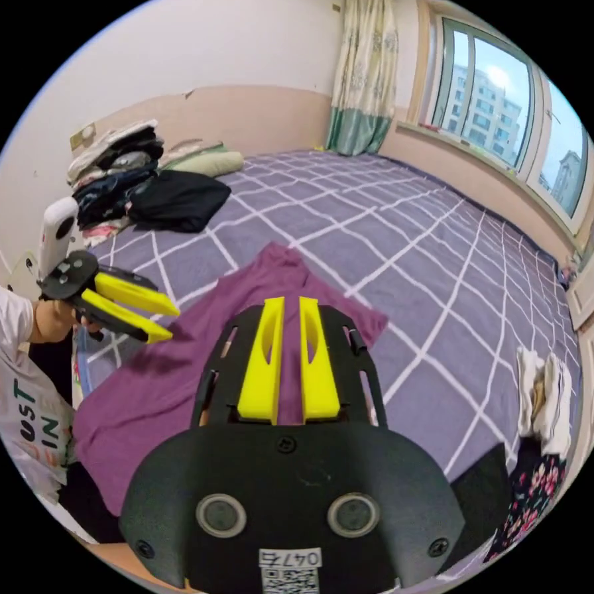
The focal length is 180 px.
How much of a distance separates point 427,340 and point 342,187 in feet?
2.293

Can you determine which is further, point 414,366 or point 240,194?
point 240,194

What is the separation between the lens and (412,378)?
26.2 centimetres

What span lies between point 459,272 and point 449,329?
254mm

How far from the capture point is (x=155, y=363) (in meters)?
0.246

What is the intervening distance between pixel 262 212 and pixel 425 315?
1.706ft

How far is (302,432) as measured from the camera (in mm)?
46

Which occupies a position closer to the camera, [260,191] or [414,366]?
[414,366]

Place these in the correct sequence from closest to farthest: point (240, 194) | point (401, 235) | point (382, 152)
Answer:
point (401, 235)
point (240, 194)
point (382, 152)

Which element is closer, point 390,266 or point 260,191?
point 390,266

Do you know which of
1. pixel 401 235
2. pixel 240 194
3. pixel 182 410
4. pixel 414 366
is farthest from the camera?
pixel 240 194

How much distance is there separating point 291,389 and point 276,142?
160.9 cm

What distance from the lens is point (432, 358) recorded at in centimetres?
28.0

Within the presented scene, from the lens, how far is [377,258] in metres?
0.436

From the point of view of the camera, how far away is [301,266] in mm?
368

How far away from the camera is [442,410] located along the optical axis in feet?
0.720

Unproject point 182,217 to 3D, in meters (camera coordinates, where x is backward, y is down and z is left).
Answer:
(-0.448, -0.229, 0.328)

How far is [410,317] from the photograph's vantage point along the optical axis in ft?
1.106

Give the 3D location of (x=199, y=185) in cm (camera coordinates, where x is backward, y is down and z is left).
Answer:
(-52.4, -38.4, 33.6)

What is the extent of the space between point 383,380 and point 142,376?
0.400m

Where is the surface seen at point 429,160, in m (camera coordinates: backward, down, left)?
(-1.002, -1.087, -1.037)

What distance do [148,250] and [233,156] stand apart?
686mm

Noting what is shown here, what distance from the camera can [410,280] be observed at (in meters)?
0.401
